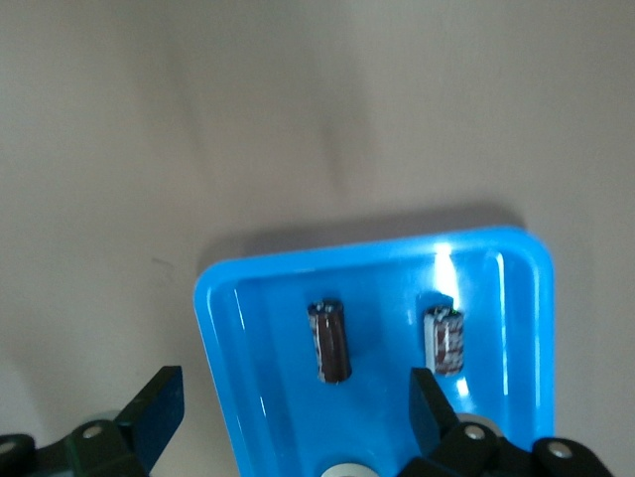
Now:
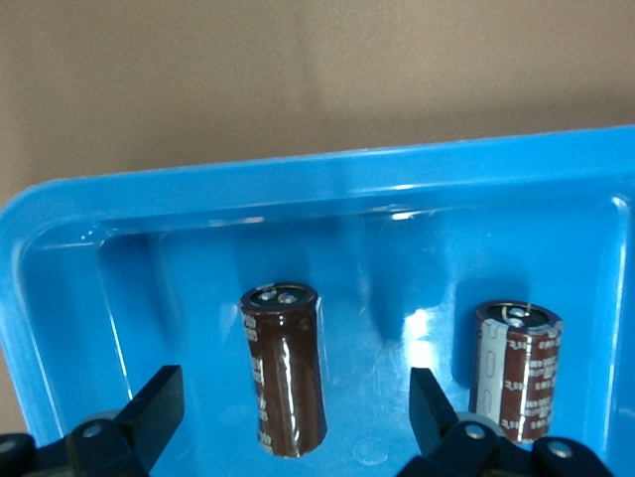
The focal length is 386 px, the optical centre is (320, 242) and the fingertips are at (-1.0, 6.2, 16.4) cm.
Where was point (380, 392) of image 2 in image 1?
[379, 353]
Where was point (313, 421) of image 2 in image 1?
[344, 365]
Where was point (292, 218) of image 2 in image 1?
[329, 269]
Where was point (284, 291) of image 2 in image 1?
[327, 304]
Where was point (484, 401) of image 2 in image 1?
[427, 356]
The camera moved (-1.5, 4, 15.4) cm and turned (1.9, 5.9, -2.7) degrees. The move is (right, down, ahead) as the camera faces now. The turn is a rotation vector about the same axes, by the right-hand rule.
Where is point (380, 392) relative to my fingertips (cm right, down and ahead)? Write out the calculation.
Same point in image 1: (379, 353)
Lens distortion: small
Corrected for the turn = (379, 353) rotated by (-1.9, -5.9, 2.7) degrees = (334, 368)
Disparity in x = 334 - 380 = -46 px
Pixels from centre = 334 - 320 = 14 px
Depth = (focal length · move right - pixels from centre · move ahead) / disparity = (386 · (-1.5) - 14 · 15.4) / (-46) = (-579 - 215.6) / (-46) = -794.6 / (-46) = 17.3 cm
Right of the camera = (x - centre x) · depth / focal length = (380 - 320) · 17.3 / 386 = 2.7 cm
Down from the camera = (y - centre y) · depth / focal length = (392 - 242) · 17.3 / 386 = 6.7 cm
Offset = (right, down, depth) - fingertips = (2.7, 6.7, 17.3) - (-1.0, 6.2, 16.4) = (3.7, 0.5, 0.9) cm
Would the fingertips close on that exact spot? maybe
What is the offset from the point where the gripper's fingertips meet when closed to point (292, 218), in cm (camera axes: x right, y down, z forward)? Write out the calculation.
Same point in image 1: (329, 269)
Lens distortion: small
Corrected for the turn = (329, 269) rotated by (-1.9, -5.9, 2.7) degrees = (288, 281)
Disparity in y = 281 - 218 = 63 px
Pixels from centre = 281 - 242 = 39 px
Depth = (focal length · move down - pixels from centre · move ahead) / disparity = (386 · 4 - 39 · 15.4) / 63 = (1544 - 600.6) / 63 = 943.4 / 63 = 15.0 cm
Right of the camera = (x - centre x) · depth / focal length = (292 - 320) · 15.0 / 386 = -1.1 cm
Down from the camera = (y - centre y) · depth / focal length = (218 - 242) · 15.0 / 386 = -0.9 cm
Offset = (right, down, depth) - fingertips = (-1.1, -0.9, 15.0) - (-1.0, 6.2, 16.4) = (-0.1, -7.1, -1.4) cm
Would the fingertips close on that exact spot? no
